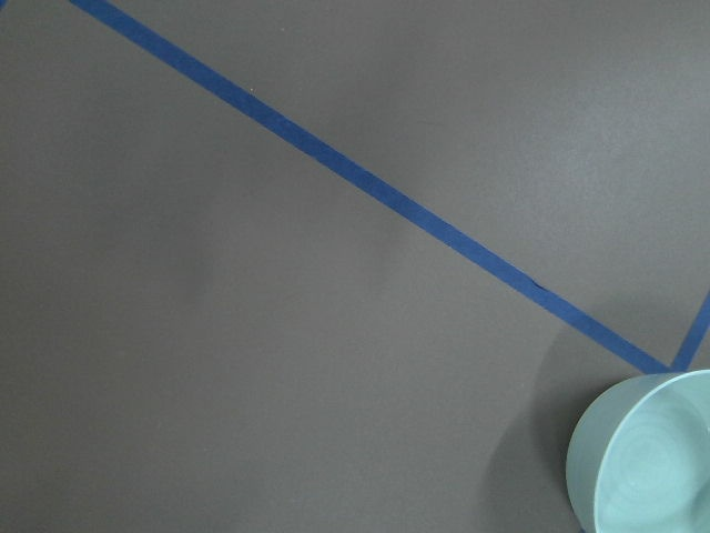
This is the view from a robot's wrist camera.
- Does the point at <382, 481> fall at a range of less than 0.2 m from the camera? Yes or no?
- no
- Camera distance of the point at <73, 44>?
- 0.245 m
- How far does the point at <270, 459> lie from the point of view of this shot?
- 0.256 m
- If you measured straight from the point at <372, 509> to the point at <73, 189> with a ruler, what would you get?
- 0.215 m
- camera to the point at <372, 509> distance pls
- 0.262 m
- How far is the point at <73, 189> from me, looking through this camera?
- 0.245 m
- Distance, the point at <271, 510> to the point at <382, 481>?
- 0.057 m
- How far away from the viewer does the point at <271, 510> sit?
- 0.256 m
